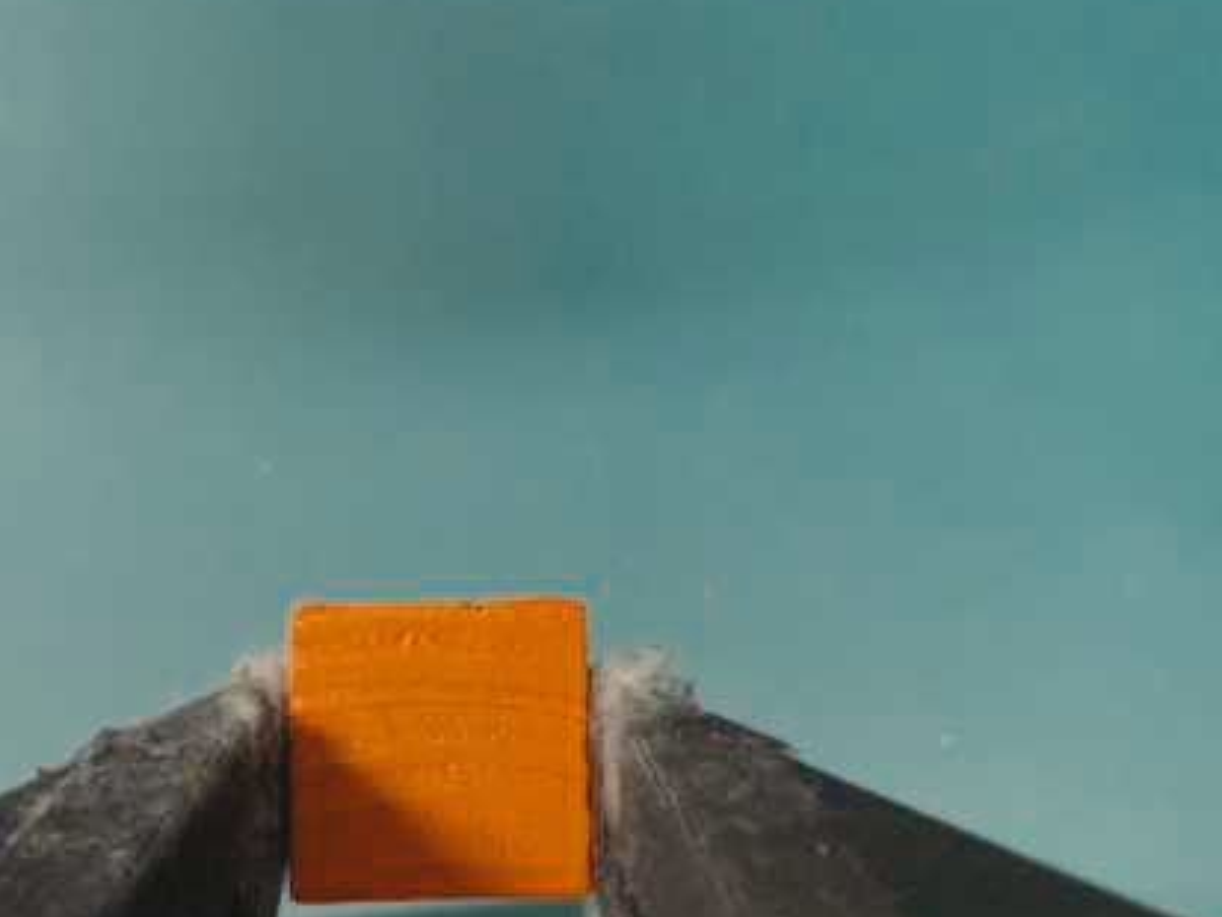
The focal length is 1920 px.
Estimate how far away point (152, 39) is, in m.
0.334
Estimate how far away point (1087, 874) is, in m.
0.329
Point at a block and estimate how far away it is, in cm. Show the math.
Location: (439, 711)
Edge pixels: (436, 600), (442, 896)
Size in pixels = sqrt((442 - 436)^2 + (896 - 600)^2) = 296 px
Actual size: about 2.1 cm
Distance = focal length * actual size / size in pixels = 1920 * 2.1 / 296 = 13.6 cm
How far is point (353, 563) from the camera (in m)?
0.331
